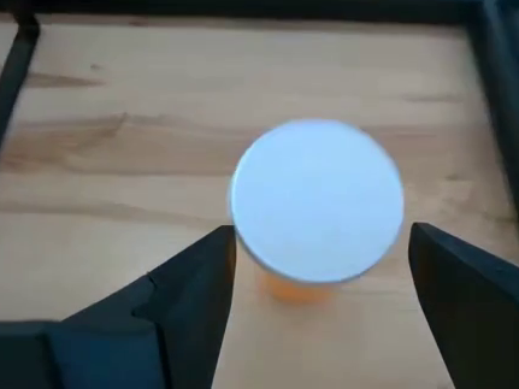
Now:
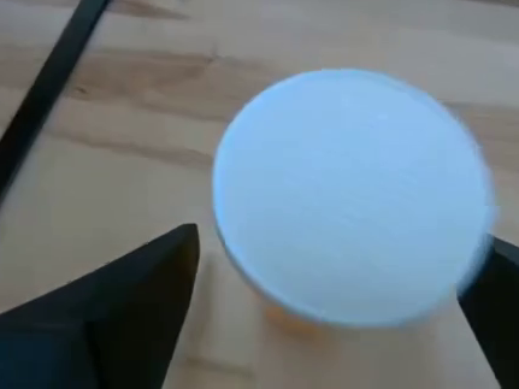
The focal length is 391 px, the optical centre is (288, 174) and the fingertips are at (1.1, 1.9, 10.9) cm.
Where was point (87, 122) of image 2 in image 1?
[20, 192]
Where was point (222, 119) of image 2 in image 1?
[141, 173]
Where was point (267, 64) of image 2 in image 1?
[175, 116]
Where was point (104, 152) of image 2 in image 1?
[40, 217]
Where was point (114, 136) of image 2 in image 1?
[47, 202]
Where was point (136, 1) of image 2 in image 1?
[52, 74]
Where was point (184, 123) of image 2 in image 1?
[108, 181]
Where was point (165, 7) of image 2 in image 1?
[80, 76]
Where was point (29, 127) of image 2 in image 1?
out of view
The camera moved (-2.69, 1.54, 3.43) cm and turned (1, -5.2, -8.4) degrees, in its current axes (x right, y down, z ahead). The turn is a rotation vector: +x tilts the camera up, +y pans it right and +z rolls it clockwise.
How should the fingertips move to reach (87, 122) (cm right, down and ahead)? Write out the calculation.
In image 1: (20, 192)
Lens distortion: small
With the camera's turn undone = (20, 192) rotated by (-1, 5.2, 8.4) degrees = (69, 163)
Shift in y = 163 − 122 = 41 px
Pixels from centre = 163 − 174 = -11 px
Depth = (focal length × move down − pixels from centre × move ahead) ÷ shift = (391 × 1.54 − (-11) × 3.43) ÷ 41 = (602.14 − (-37.73)) ÷ 41 = 639.87 ÷ 41 = 15.6 cm
Right of the camera = (x − centre x) × depth ÷ focal length = (87 − 288) × 15.6 ÷ 391 = -8.0 cm
Down from the camera = (y − centre y) × depth ÷ focal length = (122 − 174) × 15.6 ÷ 391 = -2.1 cm
Offset = (right, down, depth) − fingertips = (-8.0, -2.1, 15.6) − (1.1, 1.9, 10.9) = (-9.1, -4.0, 4.7) cm
Between the fingers? no
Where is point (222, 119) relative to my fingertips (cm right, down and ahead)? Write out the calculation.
In image 1: (141, 173)
Lens distortion: small
With the camera's turn undone = (141, 173) rotated by (-1, 5.2, 8.4) degrees = (181, 161)
Shift in y = 161 − 119 = 42 px
Pixels from centre = 161 − 174 = -13 px
Depth = (focal length × move down − pixels from centre × move ahead) ÷ shift = (391 × 1.54 − (-13) × 3.43) ÷ 42 = (602.14 − (-44.59)) ÷ 42 = 646.73 ÷ 42 = 15.4 cm
Right of the camera = (x − centre x) × depth ÷ focal length = (222 − 288) × 15.4 ÷ 391 = -2.6 cm
Down from the camera = (y − centre y) × depth ÷ focal length = (119 − 174) × 15.4 ÷ 391 = -2.2 cm
Offset = (right, down, depth) − fingertips = (-2.6, -2.2, 15.4) − (1.1, 1.9, 10.9) = (-3.7, -4.1, 4.5) cm
Between the fingers? no
